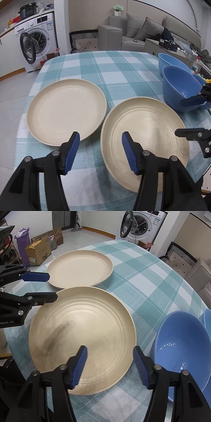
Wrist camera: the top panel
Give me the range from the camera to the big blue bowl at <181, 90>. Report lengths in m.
0.274
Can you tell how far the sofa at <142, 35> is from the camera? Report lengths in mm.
1220
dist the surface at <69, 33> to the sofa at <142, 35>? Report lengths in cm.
120.0
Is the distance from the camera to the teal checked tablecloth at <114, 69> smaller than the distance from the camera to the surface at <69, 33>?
Yes.
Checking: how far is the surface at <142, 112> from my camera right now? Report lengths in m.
0.228
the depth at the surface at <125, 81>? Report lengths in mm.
324
